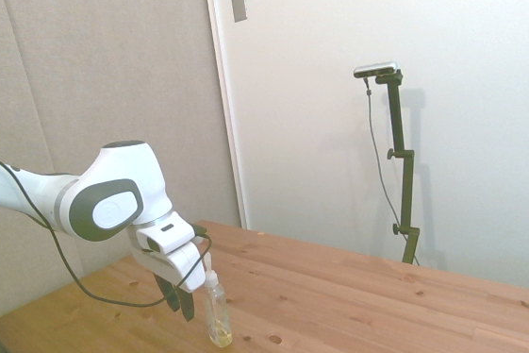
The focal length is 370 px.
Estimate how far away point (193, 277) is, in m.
0.610
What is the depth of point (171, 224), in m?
0.626
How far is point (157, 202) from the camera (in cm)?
61.8
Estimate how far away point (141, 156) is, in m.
0.591
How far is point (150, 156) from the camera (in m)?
0.606
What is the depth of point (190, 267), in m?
0.607
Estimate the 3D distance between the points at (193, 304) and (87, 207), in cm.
28.4
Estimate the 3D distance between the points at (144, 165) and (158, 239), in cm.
11.9
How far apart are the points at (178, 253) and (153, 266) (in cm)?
11.9
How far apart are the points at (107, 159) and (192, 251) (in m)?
0.197
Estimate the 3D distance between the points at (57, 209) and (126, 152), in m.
0.126
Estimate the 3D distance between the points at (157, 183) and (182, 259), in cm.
12.9
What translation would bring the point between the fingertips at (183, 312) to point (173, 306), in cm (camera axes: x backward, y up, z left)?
-1.3, 0.8, 2.3
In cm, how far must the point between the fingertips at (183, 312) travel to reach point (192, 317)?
3.4
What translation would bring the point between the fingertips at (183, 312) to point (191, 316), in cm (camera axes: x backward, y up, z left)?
2.8, 0.3, -2.1
